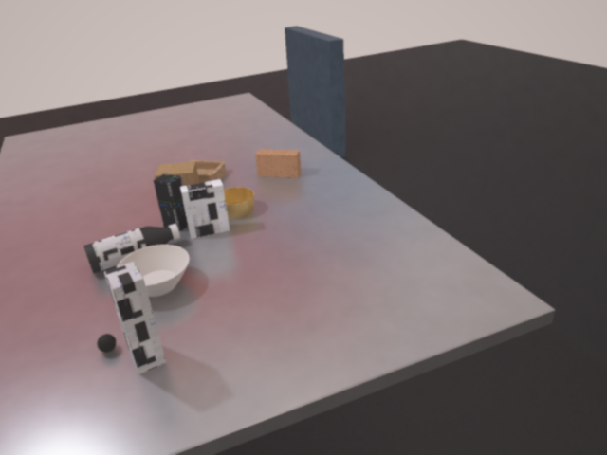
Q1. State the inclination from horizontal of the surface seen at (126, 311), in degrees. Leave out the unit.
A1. 90

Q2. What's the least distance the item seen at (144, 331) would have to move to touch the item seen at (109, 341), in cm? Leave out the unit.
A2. 2.3

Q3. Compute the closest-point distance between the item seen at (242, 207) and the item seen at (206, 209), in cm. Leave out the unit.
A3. 2.0

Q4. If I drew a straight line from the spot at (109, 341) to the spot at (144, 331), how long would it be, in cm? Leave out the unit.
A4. 9.3

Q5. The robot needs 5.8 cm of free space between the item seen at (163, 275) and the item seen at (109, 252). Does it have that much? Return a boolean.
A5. false

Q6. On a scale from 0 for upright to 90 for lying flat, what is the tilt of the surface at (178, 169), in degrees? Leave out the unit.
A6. 89

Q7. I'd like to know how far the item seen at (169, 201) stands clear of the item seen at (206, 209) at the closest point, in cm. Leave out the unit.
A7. 2.0

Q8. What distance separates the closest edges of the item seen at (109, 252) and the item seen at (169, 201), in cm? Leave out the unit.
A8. 3.1

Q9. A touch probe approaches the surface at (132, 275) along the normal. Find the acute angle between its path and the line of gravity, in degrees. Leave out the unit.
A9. 0

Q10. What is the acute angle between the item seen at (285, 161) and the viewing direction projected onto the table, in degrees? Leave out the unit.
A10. 75

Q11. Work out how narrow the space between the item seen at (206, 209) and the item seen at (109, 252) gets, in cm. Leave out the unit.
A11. 2.4

